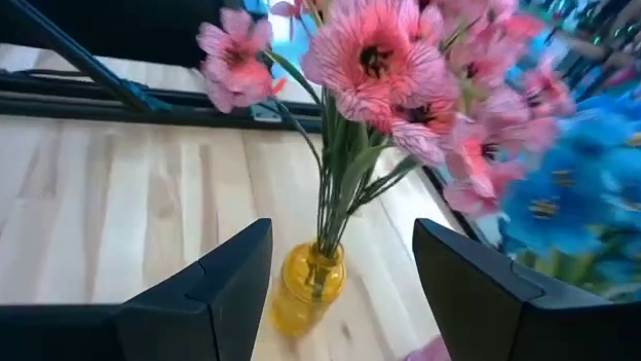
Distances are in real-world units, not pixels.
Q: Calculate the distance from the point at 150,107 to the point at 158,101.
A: They're about 18 mm apart.
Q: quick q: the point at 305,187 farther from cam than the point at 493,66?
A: yes
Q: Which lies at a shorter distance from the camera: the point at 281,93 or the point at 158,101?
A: Looks like the point at 158,101.
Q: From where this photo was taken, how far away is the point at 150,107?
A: Somewhere near 516 mm.
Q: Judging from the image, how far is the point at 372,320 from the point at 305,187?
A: Roughly 223 mm.
